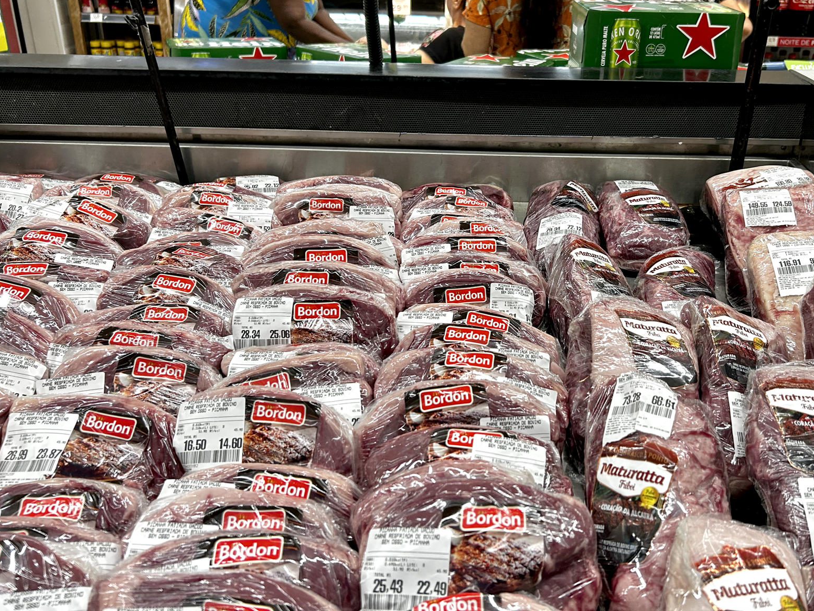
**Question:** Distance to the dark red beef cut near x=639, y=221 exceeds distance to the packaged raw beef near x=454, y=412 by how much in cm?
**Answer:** 49

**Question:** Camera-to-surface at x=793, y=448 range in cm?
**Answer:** 118

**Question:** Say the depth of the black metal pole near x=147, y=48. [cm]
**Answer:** 167

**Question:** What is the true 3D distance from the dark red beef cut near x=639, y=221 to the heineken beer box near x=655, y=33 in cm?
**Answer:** 44

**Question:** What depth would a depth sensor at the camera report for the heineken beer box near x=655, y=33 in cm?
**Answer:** 191

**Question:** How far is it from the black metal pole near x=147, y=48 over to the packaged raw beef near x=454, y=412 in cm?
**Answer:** 92

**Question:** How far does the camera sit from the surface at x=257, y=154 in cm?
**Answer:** 186

